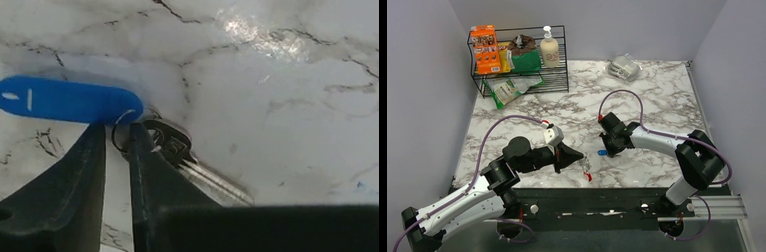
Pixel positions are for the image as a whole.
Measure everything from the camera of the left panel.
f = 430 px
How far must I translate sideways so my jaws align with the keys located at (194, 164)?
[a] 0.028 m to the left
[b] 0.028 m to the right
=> [b] 0.028 m to the right
